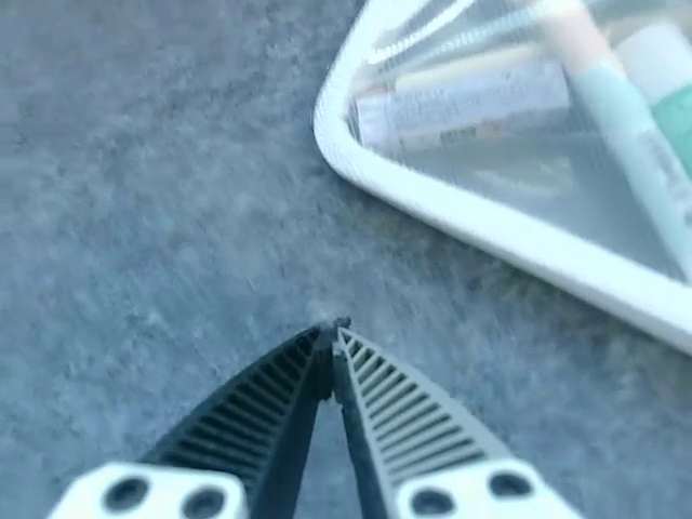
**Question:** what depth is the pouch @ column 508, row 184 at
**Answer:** approx. 5.9 in

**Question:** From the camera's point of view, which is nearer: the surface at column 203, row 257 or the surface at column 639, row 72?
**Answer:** the surface at column 639, row 72

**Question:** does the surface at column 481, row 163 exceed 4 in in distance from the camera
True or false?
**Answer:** true

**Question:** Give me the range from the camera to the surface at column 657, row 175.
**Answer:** approx. 5.1 in

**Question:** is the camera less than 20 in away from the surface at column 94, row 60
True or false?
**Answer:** true

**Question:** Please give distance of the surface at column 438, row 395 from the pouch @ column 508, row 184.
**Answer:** approx. 3.0 in

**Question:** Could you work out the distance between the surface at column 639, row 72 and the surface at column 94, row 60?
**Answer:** approx. 7.8 in

